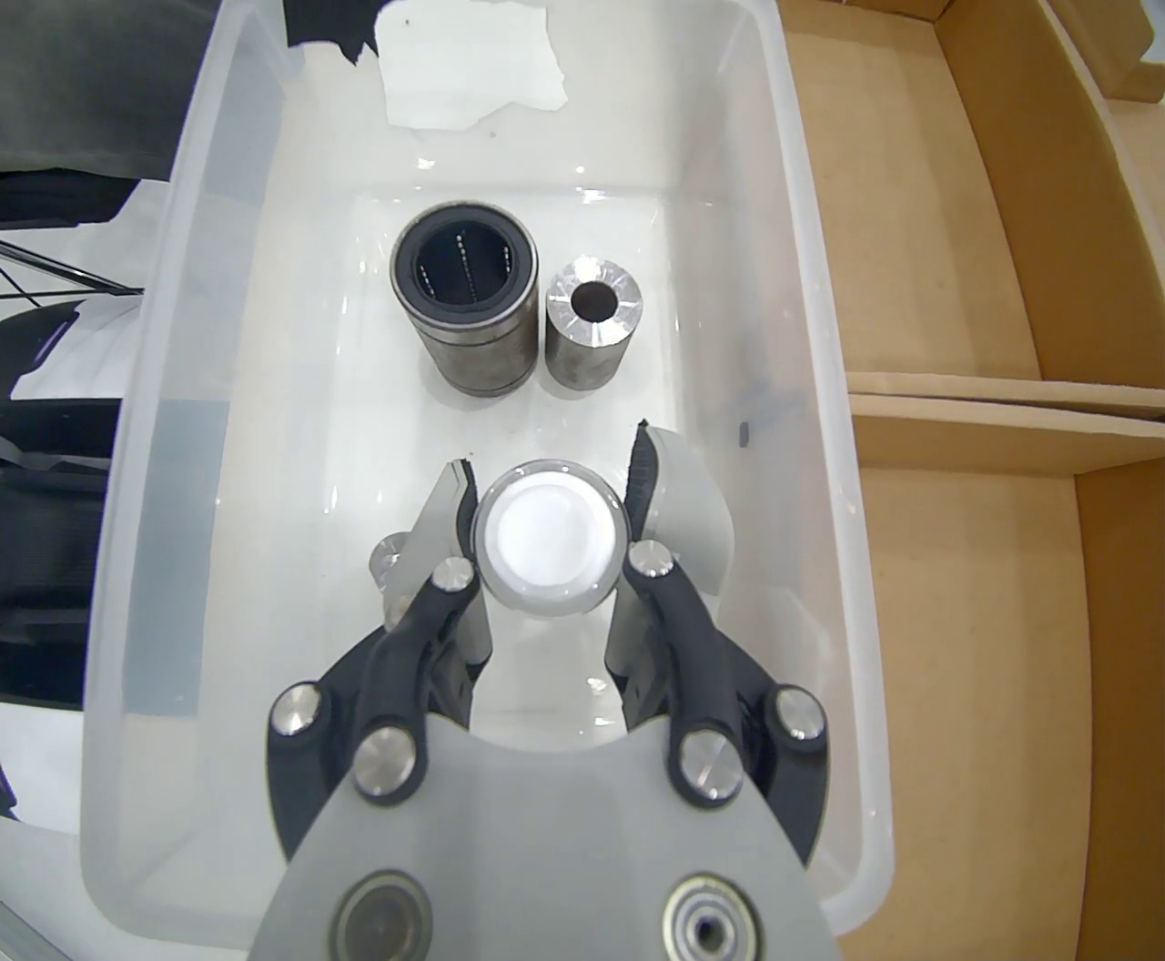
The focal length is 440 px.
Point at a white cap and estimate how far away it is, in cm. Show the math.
Position in the image: (543, 541)
Edge pixels: (474, 538), (626, 538)
Apparent size = 626 − 474 = 152 px
True size ≈ 3.6 cm
Depth = focal length × true size / apparent size = 440 × 3.6 / 152 = 10.4 cm
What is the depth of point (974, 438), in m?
0.165
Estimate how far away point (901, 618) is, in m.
0.201
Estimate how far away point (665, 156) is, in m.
0.216
